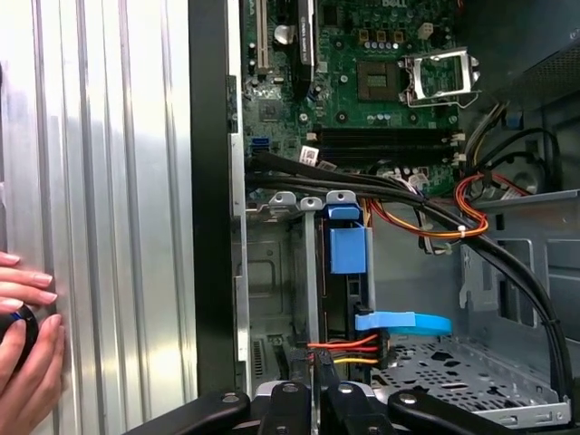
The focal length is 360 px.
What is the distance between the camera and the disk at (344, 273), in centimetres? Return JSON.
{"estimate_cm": 21.1}
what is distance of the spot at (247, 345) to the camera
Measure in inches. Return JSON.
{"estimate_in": 7.6}
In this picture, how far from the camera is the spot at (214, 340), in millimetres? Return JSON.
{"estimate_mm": 184}
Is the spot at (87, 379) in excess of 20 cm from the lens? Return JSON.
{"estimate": true}
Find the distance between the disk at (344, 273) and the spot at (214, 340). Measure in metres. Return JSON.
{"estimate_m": 0.082}
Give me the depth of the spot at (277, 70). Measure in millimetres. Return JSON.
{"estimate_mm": 353}
